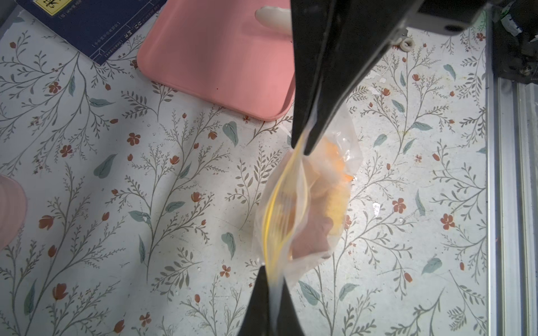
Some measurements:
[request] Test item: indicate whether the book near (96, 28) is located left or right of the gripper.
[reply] left
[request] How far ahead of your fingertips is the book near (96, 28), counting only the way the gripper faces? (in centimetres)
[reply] 26
